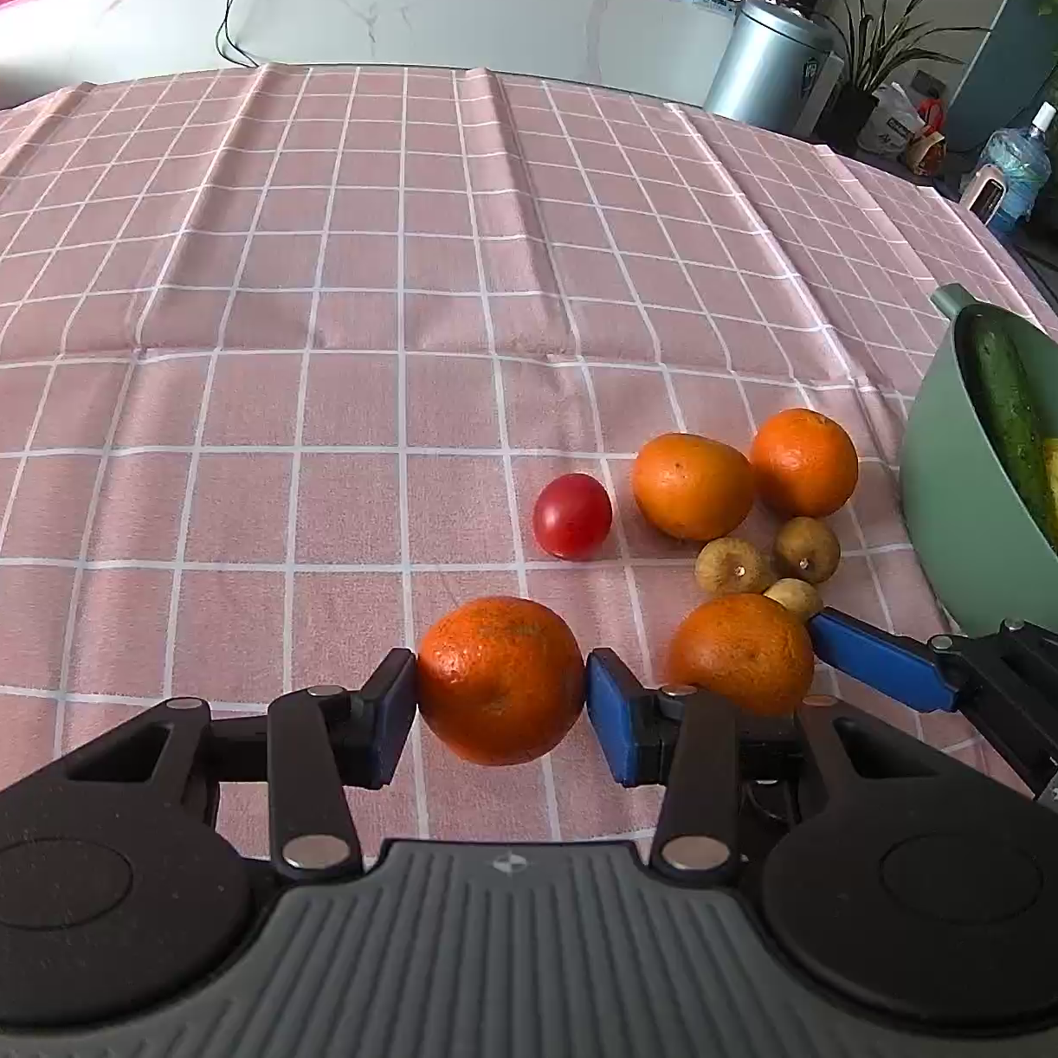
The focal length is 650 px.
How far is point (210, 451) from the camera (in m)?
0.22
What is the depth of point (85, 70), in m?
1.07
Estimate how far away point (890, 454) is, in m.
0.28
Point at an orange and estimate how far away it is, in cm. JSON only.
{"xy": [501, 681], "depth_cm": 13.9}
